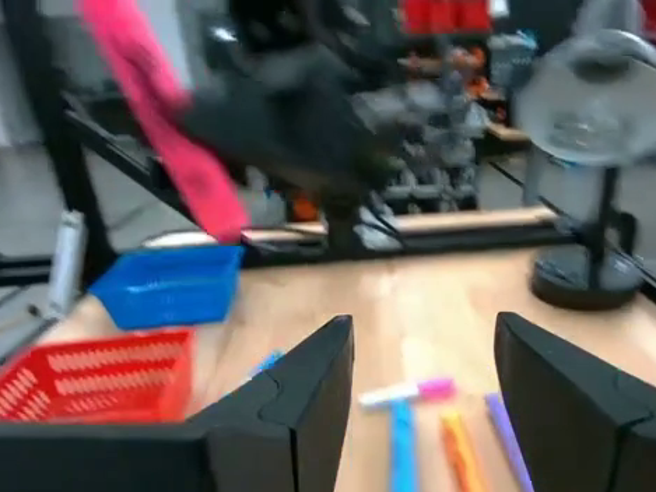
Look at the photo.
(1) how far do the fingers have to go forward to get to the pink highlighter
Use centimetres. Return JSON.
Solution: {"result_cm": 23.3}
(2) Quick one: in the hand's frame, is the pink highlighter up or down from the tool line, and how far, in centimetres? Return JSON. Use signs: + is down.
Solution: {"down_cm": 19.6}
(3) What forward distance along the approach axis separates the fingertips from the blue marker at [404, 470], in centimetres? Return JSON.
Solution: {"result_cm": 14.5}
(4) How far left or right should I steer the arm to line up with the pink highlighter, in centimetres? Return JSON. Count right as positive.
Solution: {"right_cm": 4.0}
(5) In the gripper frame, where vertically is the blue marker at [404, 470] compared with the gripper's line of pointing, in centimetres? Return JSON. Count down as positive.
Solution: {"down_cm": 19.7}
